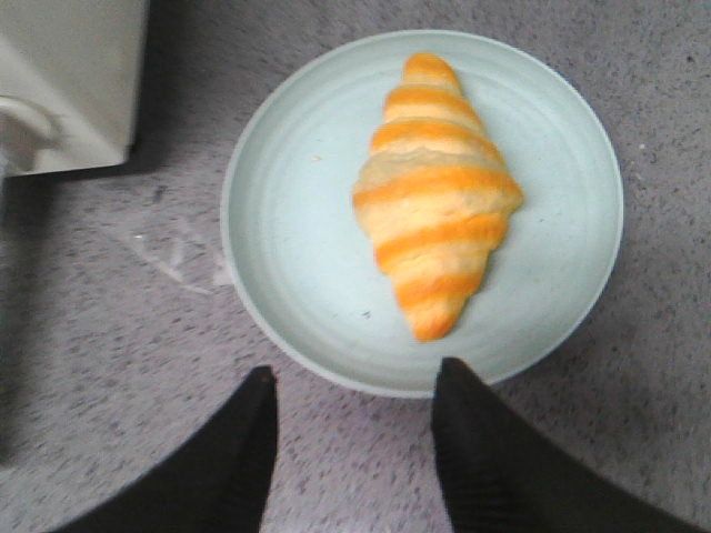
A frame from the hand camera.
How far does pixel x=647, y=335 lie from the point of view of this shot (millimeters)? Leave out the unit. 265
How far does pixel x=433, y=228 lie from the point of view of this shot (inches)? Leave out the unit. 9.9
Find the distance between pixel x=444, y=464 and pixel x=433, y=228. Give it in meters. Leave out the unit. 0.155
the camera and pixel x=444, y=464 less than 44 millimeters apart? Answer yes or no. No.
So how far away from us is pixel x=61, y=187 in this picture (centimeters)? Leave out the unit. 32.9
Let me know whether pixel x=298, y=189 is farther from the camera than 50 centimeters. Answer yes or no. No.
